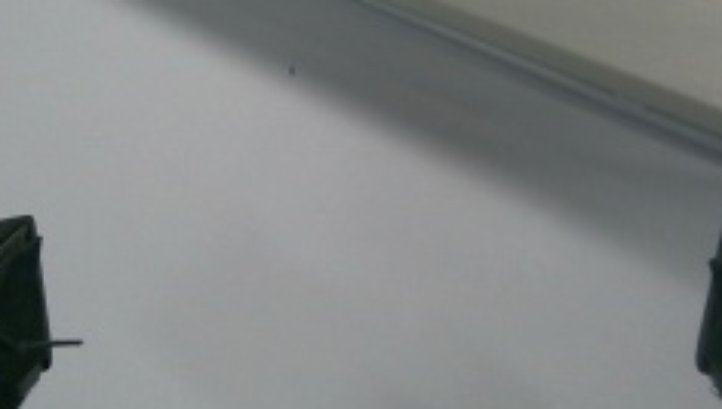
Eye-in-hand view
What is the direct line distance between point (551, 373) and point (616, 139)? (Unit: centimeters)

Approximately 7.6 cm.

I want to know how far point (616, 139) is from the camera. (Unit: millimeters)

That's 202 mm.

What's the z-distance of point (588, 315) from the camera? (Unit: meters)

Its depth is about 0.172 m.

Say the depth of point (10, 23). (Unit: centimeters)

Maybe 26.8 cm.

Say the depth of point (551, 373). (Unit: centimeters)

It's roughly 16.4 cm from the lens.

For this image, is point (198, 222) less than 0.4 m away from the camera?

yes

